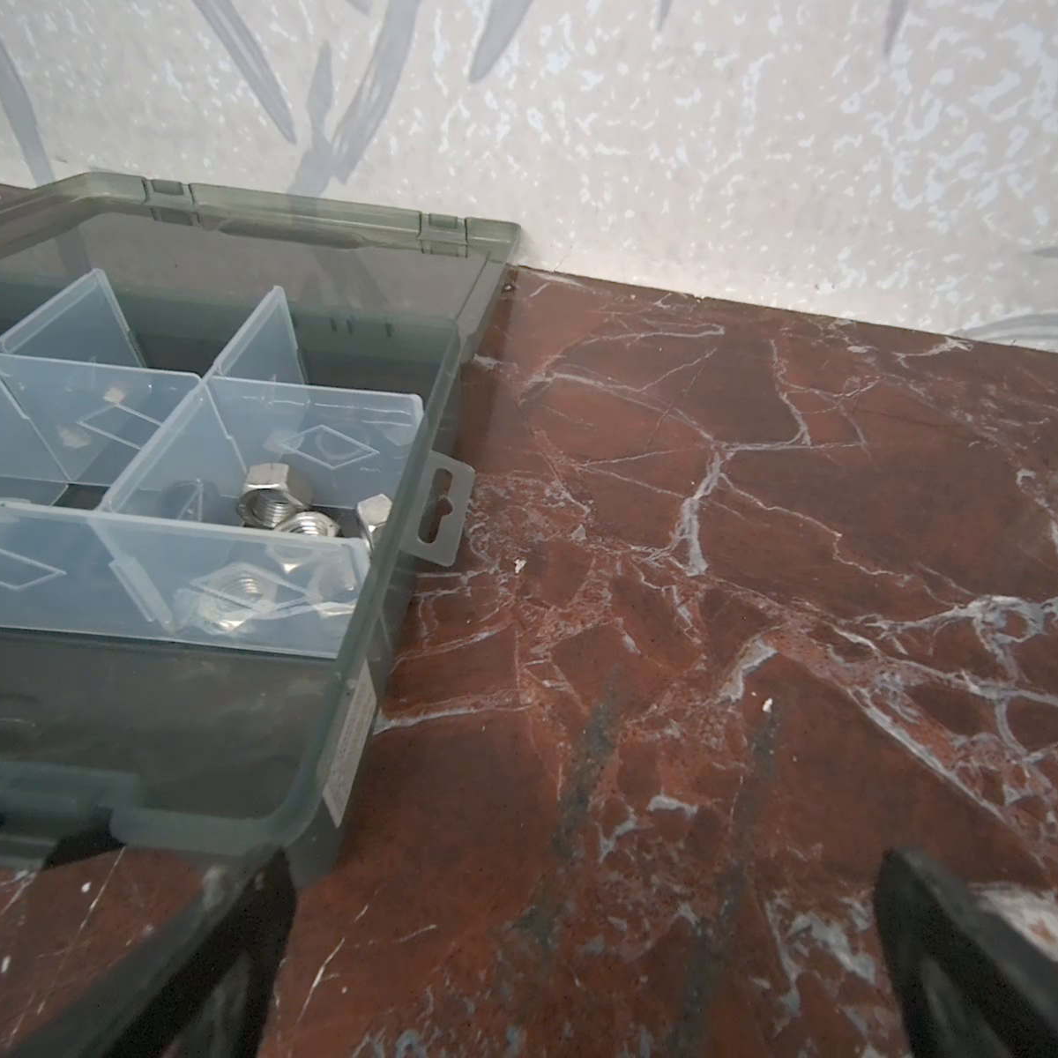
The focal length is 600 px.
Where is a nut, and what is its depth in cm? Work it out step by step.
Pixel: (278, 494)
Opposite edges: (237, 511), (300, 476)
Span in pixels = √((300 − 237)² + (511 − 476)²) = 72 px
True span ≈ 2.5 cm
Distance = focal length × true span / span in pixels = 600 × 2.5 / 72 = 20.8 cm
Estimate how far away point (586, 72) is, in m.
0.359
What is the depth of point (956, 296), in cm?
40.4
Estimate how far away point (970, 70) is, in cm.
33.1
